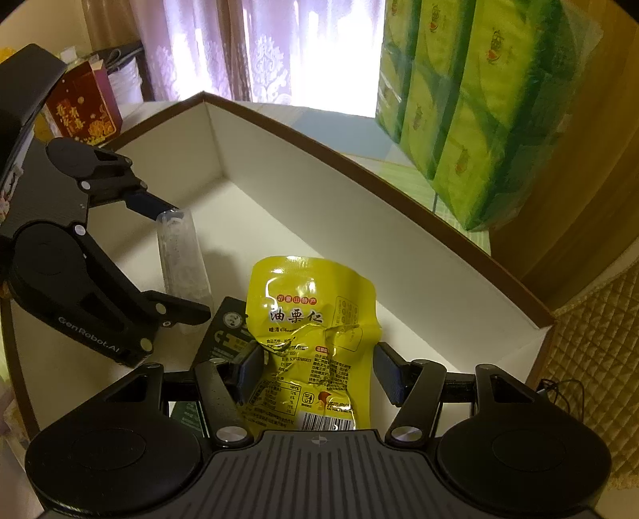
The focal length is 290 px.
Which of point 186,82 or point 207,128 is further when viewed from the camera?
point 186,82

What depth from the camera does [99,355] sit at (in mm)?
213

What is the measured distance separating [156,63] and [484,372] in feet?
5.780

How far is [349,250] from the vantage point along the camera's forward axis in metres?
0.229

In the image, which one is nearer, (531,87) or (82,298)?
(82,298)

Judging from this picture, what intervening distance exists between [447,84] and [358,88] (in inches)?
42.34

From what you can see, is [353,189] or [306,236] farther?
[306,236]

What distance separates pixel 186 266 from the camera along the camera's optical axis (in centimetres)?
17.9

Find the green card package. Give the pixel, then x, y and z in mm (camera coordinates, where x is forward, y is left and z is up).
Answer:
[227, 331], at (201, 63, -39)

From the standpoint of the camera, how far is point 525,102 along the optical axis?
0.520ft

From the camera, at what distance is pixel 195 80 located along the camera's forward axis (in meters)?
1.162

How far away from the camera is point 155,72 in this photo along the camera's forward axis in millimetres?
1131

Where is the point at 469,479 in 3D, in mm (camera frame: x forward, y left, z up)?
(40, -28, -37)

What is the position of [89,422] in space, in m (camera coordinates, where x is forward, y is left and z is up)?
(0.049, 0.054, -0.034)

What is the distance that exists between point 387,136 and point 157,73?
1.495 metres

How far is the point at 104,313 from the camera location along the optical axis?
107 mm

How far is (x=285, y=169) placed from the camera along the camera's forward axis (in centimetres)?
22.1

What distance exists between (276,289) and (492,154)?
8.79 inches

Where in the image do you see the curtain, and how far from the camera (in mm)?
(248,43), 954 mm
